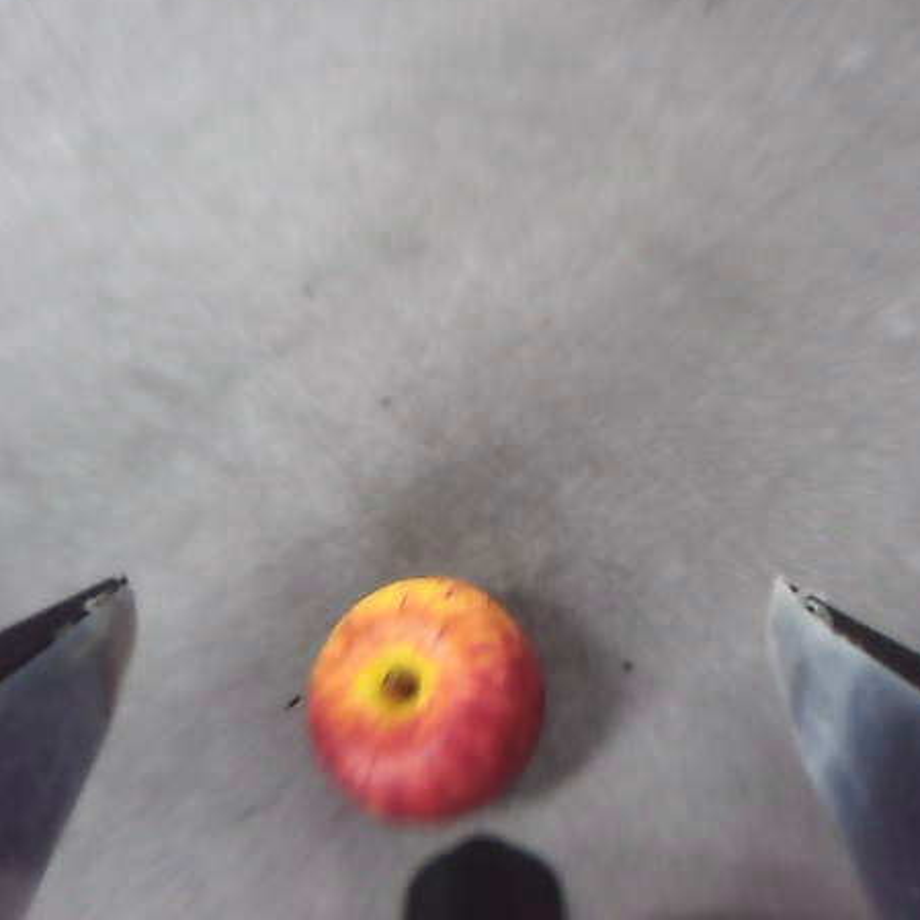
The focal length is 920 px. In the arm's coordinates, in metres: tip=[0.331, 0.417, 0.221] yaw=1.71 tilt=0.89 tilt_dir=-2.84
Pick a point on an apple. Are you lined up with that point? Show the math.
Apple: at (427, 695)
Where the gripper would land if lowered vertically: (581, 790)
Offset right in the image ≈ -0.038 m
Offset up in the image ≈ 0.018 m
Image right, in the arm's axes = (cos(yaw), sin(yaw)) = (cos(1.71), sin(1.71)) = (-0.139, 0.990)
Image up, in the arm's axes = (-sin(yaw), cos(yaw)) = (-0.990, -0.139)
Move = offset right × image right + offset up × image up = -0.038 × (-0.139, 0.990) + 0.018 × (-0.990, -0.139) = (-0.013, -0.040) m
Target = tip + move = (0.331, 0.417) + (-0.013, -0.040) = (0.318, 0.377) m
Length of the move = √((-0.013)² + (-0.040)²) = 0.042 m
Lined up (within 0.02 m)? 0.042 ≥ 0.02, so no
